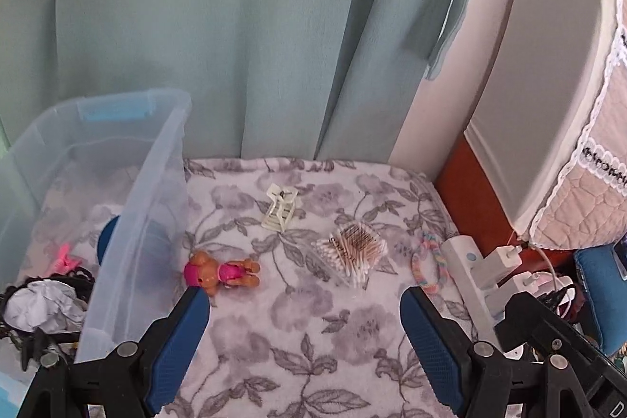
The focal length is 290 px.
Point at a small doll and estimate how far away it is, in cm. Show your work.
Location: (202, 271)
Edges: (183, 269), (259, 282)
Size in pixels = √((259 − 183)² + (282 − 269)²) = 77 px
True size ≈ 7.7 cm
Depth = focal length × true size ÷ size in pixels = 290 × 7.7 ÷ 77 = 29.0 cm
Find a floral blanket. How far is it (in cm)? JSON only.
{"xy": [305, 400], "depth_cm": 22.8}
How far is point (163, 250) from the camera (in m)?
0.249
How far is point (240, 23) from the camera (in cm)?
27.4
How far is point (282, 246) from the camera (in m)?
0.342
